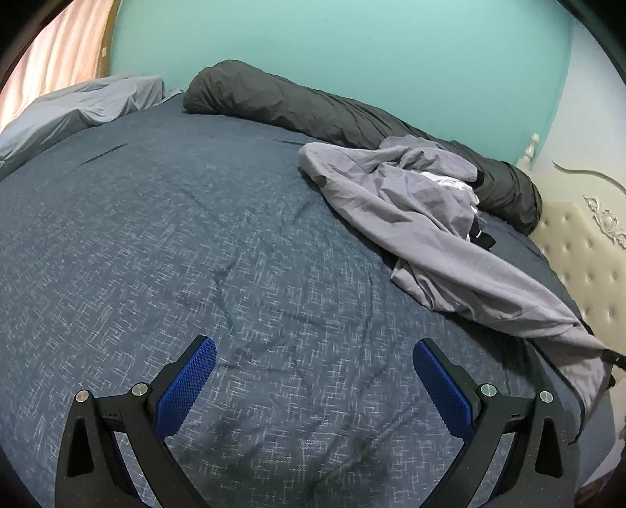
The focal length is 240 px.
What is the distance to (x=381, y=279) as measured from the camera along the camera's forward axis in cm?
35.0

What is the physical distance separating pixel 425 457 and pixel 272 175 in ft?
1.805

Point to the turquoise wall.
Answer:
(353, 58)

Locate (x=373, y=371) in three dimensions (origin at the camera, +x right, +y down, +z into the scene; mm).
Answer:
(66, 117, 240)

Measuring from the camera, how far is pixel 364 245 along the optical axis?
1.312ft

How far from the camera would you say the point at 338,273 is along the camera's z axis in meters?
0.330

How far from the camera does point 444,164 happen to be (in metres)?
0.590

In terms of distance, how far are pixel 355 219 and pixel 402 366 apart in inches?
9.95

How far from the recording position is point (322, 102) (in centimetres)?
79.6

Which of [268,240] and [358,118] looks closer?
[268,240]

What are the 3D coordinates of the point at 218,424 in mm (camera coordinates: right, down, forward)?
(-78, 131, 154)

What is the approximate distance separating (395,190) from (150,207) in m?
0.456

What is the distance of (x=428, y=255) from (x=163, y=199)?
42.6cm

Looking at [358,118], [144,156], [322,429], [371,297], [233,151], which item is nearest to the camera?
[322,429]

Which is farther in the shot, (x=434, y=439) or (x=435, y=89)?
(x=435, y=89)

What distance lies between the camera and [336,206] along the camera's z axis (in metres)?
0.431

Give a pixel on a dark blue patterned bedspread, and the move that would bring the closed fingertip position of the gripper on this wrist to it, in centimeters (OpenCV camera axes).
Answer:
(196, 235), offset (-15.8, -7.6, 16.4)

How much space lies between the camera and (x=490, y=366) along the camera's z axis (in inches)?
11.17

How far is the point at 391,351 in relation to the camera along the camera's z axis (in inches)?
10.49

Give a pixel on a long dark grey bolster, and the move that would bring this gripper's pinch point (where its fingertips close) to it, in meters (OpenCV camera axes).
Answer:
[297,104], offset (-0.059, -0.645, 0.630)
